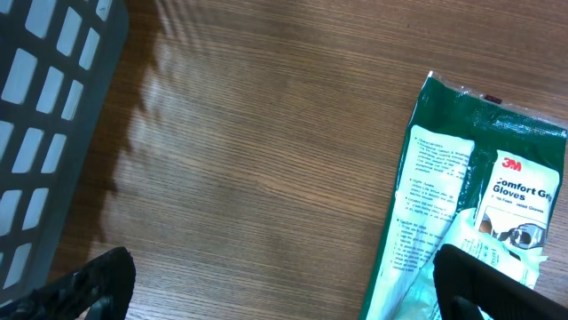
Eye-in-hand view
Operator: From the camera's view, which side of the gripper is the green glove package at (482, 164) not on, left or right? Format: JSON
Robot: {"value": "left"}
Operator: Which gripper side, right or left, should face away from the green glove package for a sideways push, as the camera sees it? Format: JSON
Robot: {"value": "left"}
